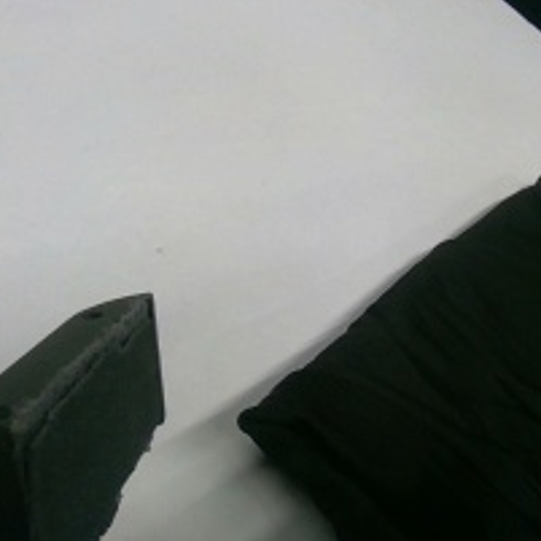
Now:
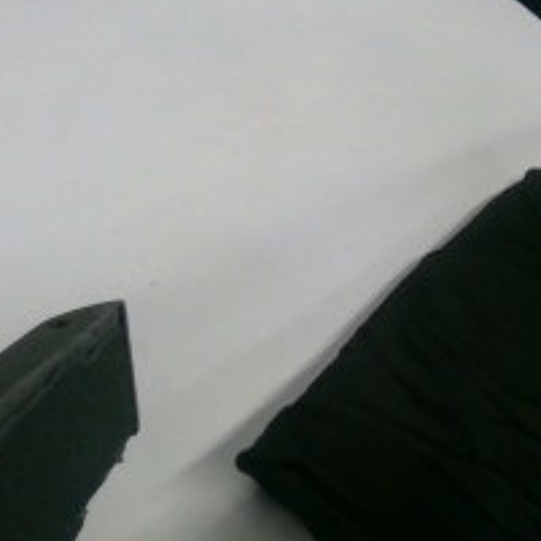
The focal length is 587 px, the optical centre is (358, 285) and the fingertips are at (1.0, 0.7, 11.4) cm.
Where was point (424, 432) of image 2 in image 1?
[434, 410]
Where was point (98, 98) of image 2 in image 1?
[112, 77]
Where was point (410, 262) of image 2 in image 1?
[423, 249]
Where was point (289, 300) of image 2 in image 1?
[300, 274]
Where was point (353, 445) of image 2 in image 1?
[362, 414]
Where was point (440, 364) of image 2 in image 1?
[452, 347]
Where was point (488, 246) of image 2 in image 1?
[501, 241]
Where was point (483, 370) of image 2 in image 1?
[495, 356]
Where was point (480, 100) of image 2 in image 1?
[493, 108]
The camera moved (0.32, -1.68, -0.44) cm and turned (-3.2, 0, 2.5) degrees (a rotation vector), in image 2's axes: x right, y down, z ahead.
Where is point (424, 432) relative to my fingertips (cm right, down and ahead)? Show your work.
In image 1: (434, 410)
Lens distortion: small
Corrected for the turn = (434, 410) rotated by (3.2, 0, -2.5) degrees = (438, 373)
Disparity in y = 373 - 432 = -59 px
Pixels from centre = 373 - 285 = 88 px
Depth = (focal length · move down - pixels from centre · move ahead) / disparity = (587 · (-1.68) - 88 · (-0.44)) / (-59) = (-986.16 - (-38.72)) / (-59) = -947.44 / (-59) = 16.1 cm
Right of the camera = (x - centre x) · depth / focal length = (424 - 358) · 16.1 / 587 = 1.8 cm
Down from the camera = (y - centre y) · depth / focal length = (432 - 285) · 16.1 / 587 = 4.0 cm
From the fingertips = (right, down, depth) - fingertips = (1.8, 4.0, 16.1) - (1.0, 0.7, 11.4) = (0.8, 3.3, 4.7) cm
Between the fingers? no
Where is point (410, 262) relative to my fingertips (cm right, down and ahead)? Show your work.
In image 1: (423, 249)
Lens distortion: small
Corrected for the turn = (423, 249) rotated by (3.2, 0, -2.5) degrees = (421, 213)
Disparity in y = 213 - 262 = -49 px
Pixels from centre = 213 - 285 = -72 px
Depth = (focal length · move down - pixels from centre · move ahead) / disparity = (587 · (-1.68) - (-72) · (-0.44)) / (-49) = (-986.16 - 31.68) / (-49) = -1017.84 / (-49) = 20.8 cm
Right of the camera = (x - centre x) · depth / focal length = (410 - 358) · 20.8 / 587 = 1.8 cm
Down from the camera = (y - centre y) · depth / focal length = (262 - 285) · 20.8 / 587 = -0.8 cm
From the fingertips = (right, down, depth) - fingertips = (1.8, -0.8, 20.8) - (1.0, 0.7, 11.4) = (0.8, -1.5, 9.4) cm
Between the fingers? no
